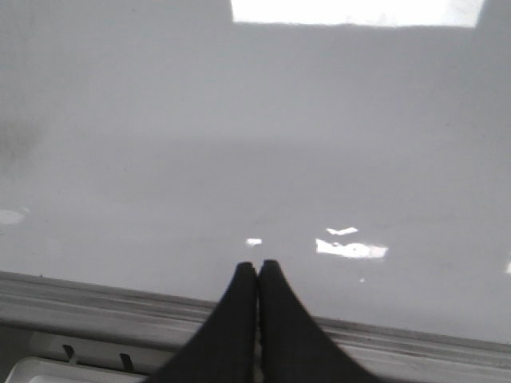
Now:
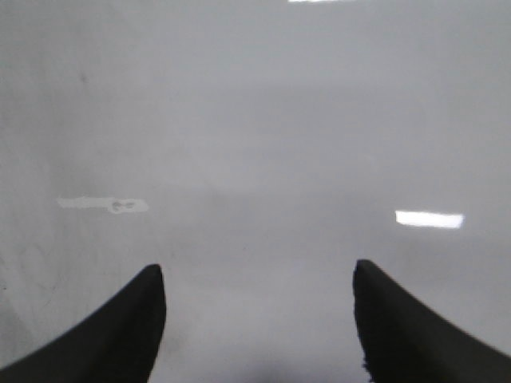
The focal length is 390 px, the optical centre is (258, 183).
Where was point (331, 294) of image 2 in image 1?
[246, 68]
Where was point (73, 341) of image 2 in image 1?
on the gripper
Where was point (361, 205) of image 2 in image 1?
out of view
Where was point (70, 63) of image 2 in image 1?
out of view
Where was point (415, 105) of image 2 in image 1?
out of view
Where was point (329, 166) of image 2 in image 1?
out of view
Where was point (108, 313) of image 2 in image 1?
on the gripper
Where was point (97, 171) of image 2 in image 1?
out of view
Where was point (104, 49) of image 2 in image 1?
out of view
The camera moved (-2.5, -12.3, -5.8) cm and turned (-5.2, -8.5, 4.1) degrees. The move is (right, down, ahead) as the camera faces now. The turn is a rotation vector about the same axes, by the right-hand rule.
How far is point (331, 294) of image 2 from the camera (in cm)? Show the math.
Match in image 1: (246, 68)
Lens distortion: small
Without the rotation = (246, 68) rotated by (5.2, 8.5, -4.1) degrees = (295, 27)
Parallax in y = 27 - 294 = -267 px
Pixels from centre = 27 - 183 = -156 px
Depth = (focal length × move down - pixels from centre × move ahead) / parallax = (390 × (-12.3) - (-156) × (-5.8)) / (-267) = (-4797 - 904.8) / (-267) = -5701.8 / (-267) = 21.4 cm
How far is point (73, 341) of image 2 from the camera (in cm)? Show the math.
Match in image 1: it moves with the camera, so can't triangulate
Estimated depth ≈ 7.5 cm
